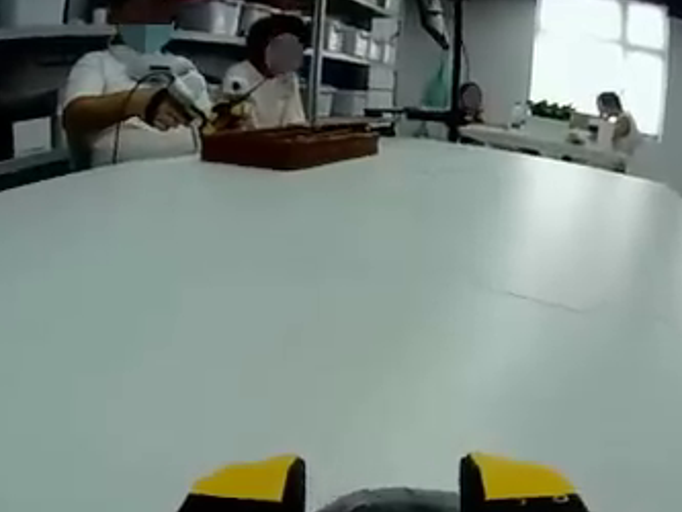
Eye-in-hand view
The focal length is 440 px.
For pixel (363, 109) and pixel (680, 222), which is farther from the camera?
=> It would be pixel (363, 109).
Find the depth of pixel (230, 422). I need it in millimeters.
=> That's 173 millimeters.
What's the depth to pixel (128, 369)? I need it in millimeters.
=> 202 millimeters, roughly.
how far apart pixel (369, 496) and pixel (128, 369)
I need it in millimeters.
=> They're about 140 millimeters apart.
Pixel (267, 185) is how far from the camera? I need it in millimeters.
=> 631 millimeters or so.
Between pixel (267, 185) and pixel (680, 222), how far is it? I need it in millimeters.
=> ~711 millimeters
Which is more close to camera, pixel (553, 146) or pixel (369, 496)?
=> Should be pixel (369, 496).
